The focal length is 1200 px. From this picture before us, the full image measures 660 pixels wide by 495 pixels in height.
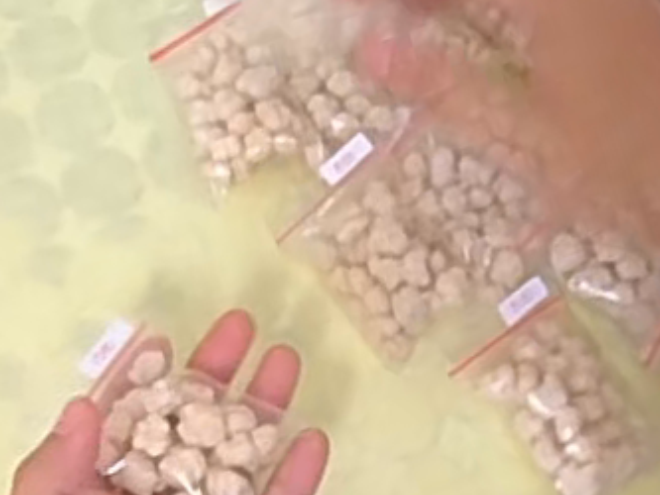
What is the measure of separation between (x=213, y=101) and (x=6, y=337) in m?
0.11

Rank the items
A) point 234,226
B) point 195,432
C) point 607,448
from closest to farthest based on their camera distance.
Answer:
point 195,432 → point 607,448 → point 234,226

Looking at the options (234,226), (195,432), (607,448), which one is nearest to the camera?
(195,432)

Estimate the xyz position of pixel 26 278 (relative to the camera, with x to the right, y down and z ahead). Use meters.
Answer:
(-0.104, 0.011, 0.411)

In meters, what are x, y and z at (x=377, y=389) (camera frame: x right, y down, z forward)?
(0.016, 0.047, 0.398)

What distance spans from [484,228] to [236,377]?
4.14 inches

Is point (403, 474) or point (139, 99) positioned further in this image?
point (139, 99)

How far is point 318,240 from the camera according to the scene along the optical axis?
1.347 feet

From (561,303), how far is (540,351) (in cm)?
2.5

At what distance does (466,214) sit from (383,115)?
0.149 feet

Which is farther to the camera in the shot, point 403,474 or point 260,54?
point 260,54

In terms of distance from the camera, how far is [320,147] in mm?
420

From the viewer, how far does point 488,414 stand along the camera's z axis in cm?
39.6

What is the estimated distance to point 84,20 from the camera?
45.3cm

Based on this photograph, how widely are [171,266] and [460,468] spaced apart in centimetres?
12.0

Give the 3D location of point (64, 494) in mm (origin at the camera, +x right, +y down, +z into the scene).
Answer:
(-64, 59, 287)

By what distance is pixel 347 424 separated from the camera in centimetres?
39.2

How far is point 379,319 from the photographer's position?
39.6cm

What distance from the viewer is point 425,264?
15.54 inches

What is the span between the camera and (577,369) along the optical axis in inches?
15.22

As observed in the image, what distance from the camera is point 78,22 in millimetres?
453

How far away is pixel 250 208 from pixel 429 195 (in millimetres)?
63
